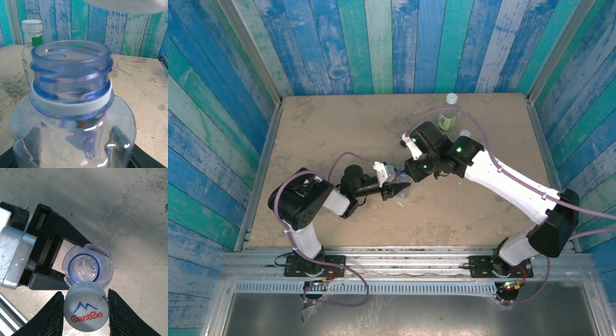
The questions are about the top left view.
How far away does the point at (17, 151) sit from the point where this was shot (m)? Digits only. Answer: 0.058
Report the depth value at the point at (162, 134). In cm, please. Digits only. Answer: 24.6
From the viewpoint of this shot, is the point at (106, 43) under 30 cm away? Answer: No
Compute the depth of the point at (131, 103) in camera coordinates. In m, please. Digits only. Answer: 0.318
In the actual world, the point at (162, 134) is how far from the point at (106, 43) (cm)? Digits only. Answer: 49.3
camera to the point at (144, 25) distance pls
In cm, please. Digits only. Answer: 58.1
